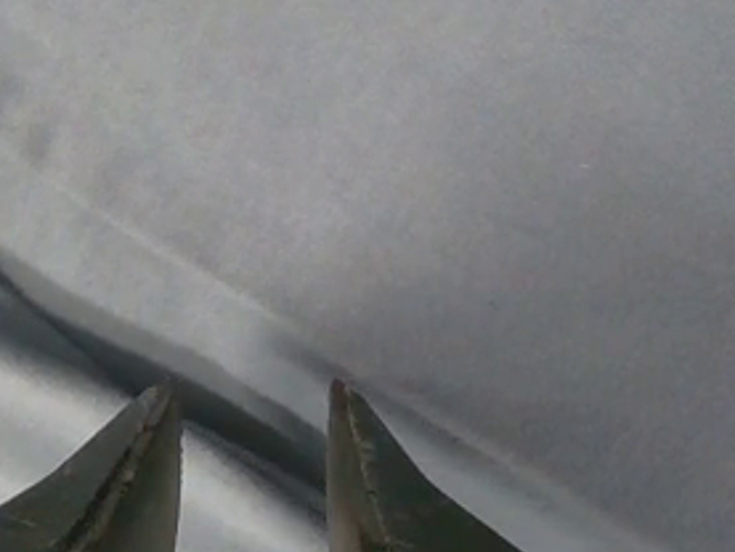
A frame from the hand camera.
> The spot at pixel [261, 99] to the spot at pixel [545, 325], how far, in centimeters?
roughly 5.0 cm
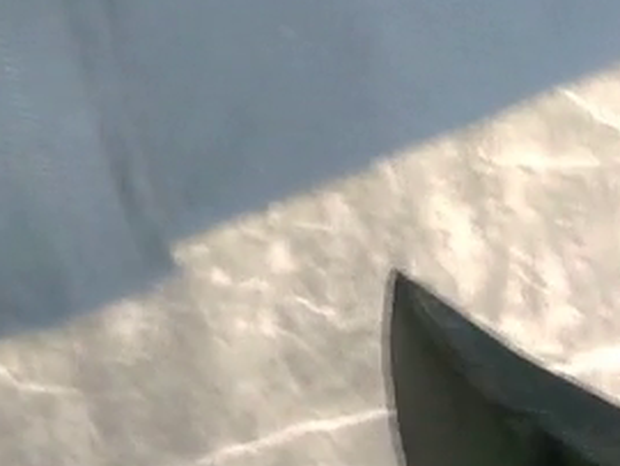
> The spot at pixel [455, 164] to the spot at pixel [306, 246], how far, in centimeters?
roughly 5.6 cm
